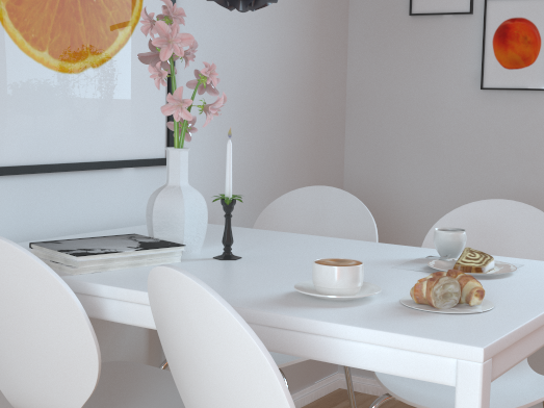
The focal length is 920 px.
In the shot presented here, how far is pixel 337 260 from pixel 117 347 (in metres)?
1.12

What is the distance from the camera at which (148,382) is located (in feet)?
7.22

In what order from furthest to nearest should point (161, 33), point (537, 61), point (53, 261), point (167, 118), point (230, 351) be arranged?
point (537, 61) → point (167, 118) → point (161, 33) → point (53, 261) → point (230, 351)

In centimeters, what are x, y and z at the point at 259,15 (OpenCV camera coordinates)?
(-4, -62, 304)

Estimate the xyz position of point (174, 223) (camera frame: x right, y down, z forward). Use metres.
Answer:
(-0.22, 0.04, 2.10)

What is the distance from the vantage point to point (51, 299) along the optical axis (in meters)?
1.69

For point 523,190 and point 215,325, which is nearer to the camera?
point 215,325

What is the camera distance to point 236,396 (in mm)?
1375

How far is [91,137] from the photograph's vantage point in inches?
96.1

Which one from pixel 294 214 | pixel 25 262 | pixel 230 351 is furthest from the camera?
pixel 294 214

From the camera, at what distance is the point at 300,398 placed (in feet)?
11.2

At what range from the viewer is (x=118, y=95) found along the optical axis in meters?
2.51

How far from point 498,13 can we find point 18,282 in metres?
2.10

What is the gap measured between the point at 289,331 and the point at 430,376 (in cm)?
26

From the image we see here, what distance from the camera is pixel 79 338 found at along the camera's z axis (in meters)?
1.70

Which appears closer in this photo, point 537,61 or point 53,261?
point 53,261

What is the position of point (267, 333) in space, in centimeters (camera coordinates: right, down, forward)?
(-1, 22, 157)

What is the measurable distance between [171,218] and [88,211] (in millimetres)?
450

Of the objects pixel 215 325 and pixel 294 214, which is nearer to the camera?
pixel 215 325

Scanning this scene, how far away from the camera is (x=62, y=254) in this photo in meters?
1.88

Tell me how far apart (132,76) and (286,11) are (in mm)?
820

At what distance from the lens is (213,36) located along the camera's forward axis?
285 cm

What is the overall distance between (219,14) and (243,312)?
151cm
